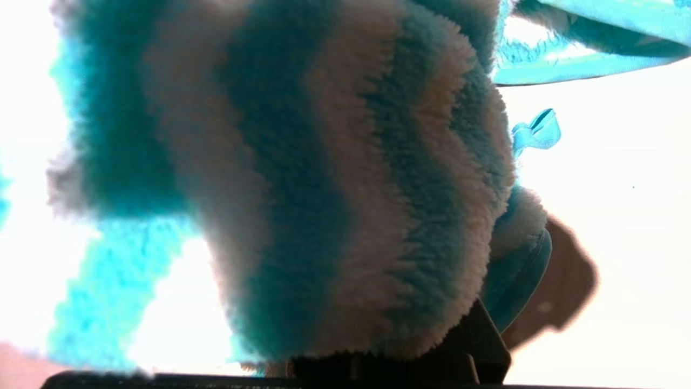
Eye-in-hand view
[request] Is distance camera to the spot at pixel [622, 252] smaller than 0.071 m? Write 1 for yes and 0 for no.
[reply] 0
[request] please estimate depth for the spot at pixel [566, 361]
(Unit: m) Roughly is fine. Number only.
[reply] 0.16
[request] Tell me if the spot at pixel [616, 344] is nearer to the camera than 0.39 m. Write 1 for yes and 0 for no.
[reply] 1
[request] The spot at pixel [616, 344] is how far from the spot at pixel [617, 284] in m? Roughly is fine. Number only.
[reply] 0.03
[request] Taking depth into account, what's the distance between the spot at pixel [566, 361] and the spot at pixel [561, 288] in m? Roughly is fine. Number only.
[reply] 0.03
